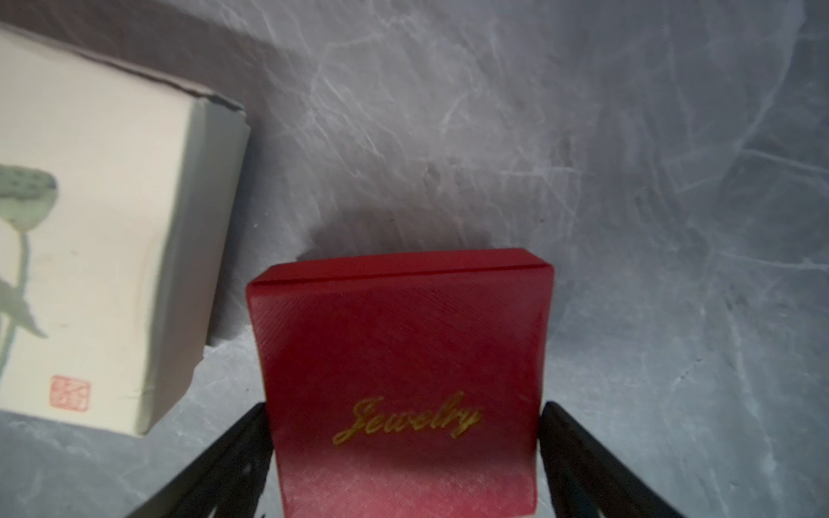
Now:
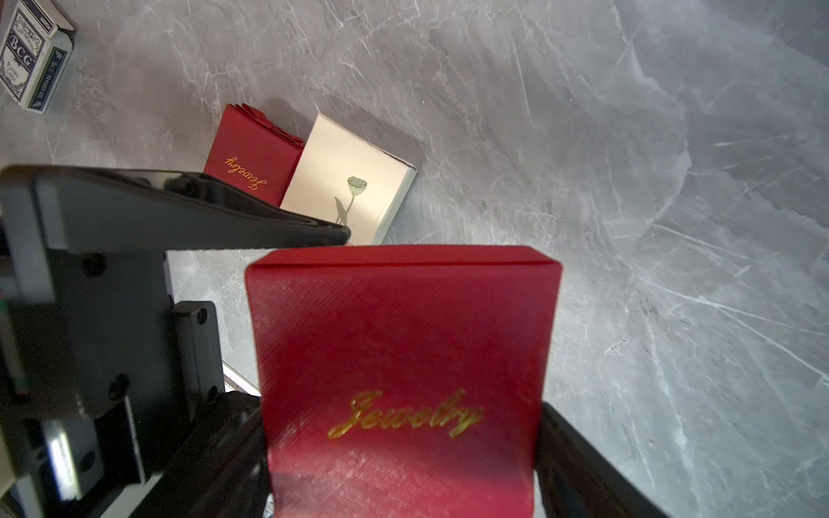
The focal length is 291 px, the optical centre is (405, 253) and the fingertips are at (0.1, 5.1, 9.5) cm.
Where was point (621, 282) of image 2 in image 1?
[694, 266]
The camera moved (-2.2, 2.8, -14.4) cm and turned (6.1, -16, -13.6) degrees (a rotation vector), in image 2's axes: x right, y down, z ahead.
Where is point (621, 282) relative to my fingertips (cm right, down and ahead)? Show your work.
In image 1: (694, 266)
Lens distortion: small
Corrected for the turn = (694, 266) rotated by (-6.1, 16, 13.6) degrees = (916, 425)
Disparity in x = 916 − 621 = 295 px
Pixels from centre = 916 − 405 = 511 px
Depth = (focal length × move right − pixels from centre × move ahead) ÷ disparity = (291 × (-2.2) − 511 × (-14.4)) ÷ 295 = (-640.2 − (-7358.4)) ÷ 295 = 6718.2 ÷ 295 = 22.8 cm
Right of the camera ≈ 17.0 cm
Down from the camera ≈ 2.1 cm
From the fingertips = (right, down, depth) − fingertips = (17.0, 2.1, 22.8) − (0.1, 5.1, 9.5) = (16.9, -3.0, 13.3) cm
Between the fingers? no
